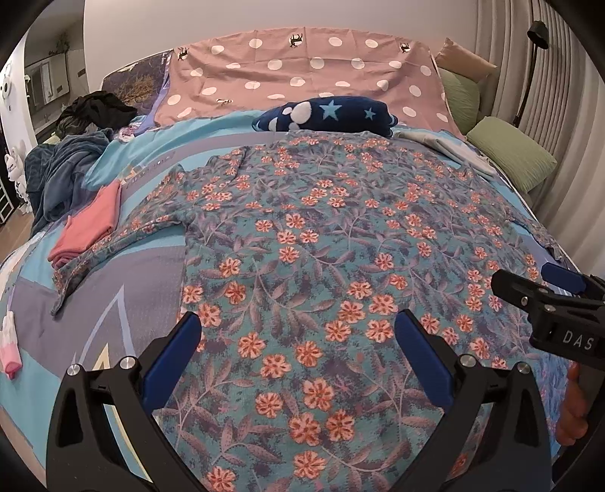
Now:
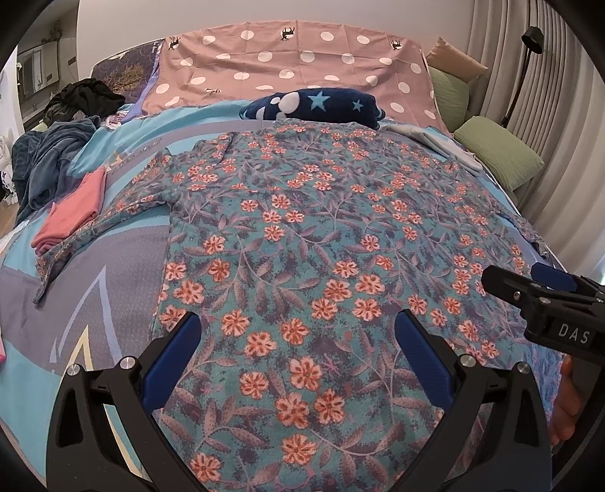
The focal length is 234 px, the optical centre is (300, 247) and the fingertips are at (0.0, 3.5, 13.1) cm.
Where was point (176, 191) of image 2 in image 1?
[191, 212]
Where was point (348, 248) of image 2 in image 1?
[362, 268]
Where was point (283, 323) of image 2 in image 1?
[298, 346]
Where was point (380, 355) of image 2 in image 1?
[391, 375]
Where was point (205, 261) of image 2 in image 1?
[222, 284]
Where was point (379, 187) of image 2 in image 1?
[393, 201]
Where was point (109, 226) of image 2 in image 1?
[125, 245]
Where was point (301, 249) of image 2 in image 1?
[315, 270]
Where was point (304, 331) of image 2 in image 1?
[317, 353]
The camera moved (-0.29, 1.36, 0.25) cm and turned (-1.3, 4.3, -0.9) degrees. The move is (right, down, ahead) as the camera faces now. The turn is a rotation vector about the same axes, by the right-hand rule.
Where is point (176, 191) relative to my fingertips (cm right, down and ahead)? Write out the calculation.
Same point in image 1: (191, 212)
Lens distortion: too large to triangulate
Depth ≈ 23.1 cm
Right of the camera ≈ -13.9 cm
Down from the camera ≈ -6.2 cm
Offset = (right, down, depth) − fingertips = (-13.9, -6.2, 23.1) − (0.0, 3.5, 13.1) = (-13.9, -9.7, 10.0) cm
Between the fingers? no
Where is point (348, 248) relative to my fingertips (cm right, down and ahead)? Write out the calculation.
Same point in image 1: (362, 268)
Lens distortion: small
Without the rotation = (362, 268) rotated by (1.3, -4.3, 0.9) degrees = (343, 263)
Parallax in y = 263 − 248 = 15 px
Pixels from centre = 263 − 247 = 16 px
Depth = (focal length × move down − pixels from centre × move ahead) / parallax = (234 × 1.36 − 16 × 0.25) / 15 = (318.24 − 4) / 15 = 314.24 / 15 = 20.9 cm
Right of the camera = (x − centre x) × depth / focal length = (348 − 300) × 20.9 / 234 = 4.3 cm
Down from the camera = (y − centre y) × depth / focal length = (248 − 247) × 20.9 / 234 = 0.1 cm
Offset = (right, down, depth) − fingertips = (4.3, 0.1, 20.9) − (0.0, 3.5, 13.1) = (4.3, -3.4, 7.8) cm
Between the fingers? no
